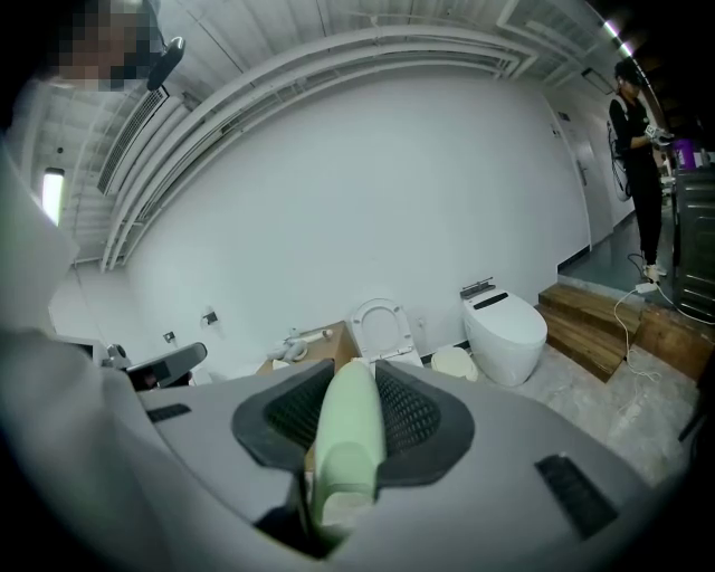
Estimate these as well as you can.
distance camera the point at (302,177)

approx. 44.8 inches

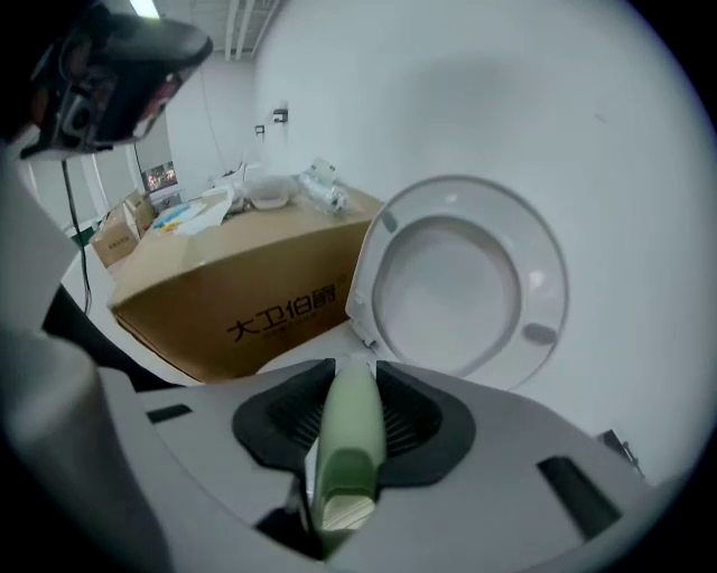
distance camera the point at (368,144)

approx. 20.7 inches

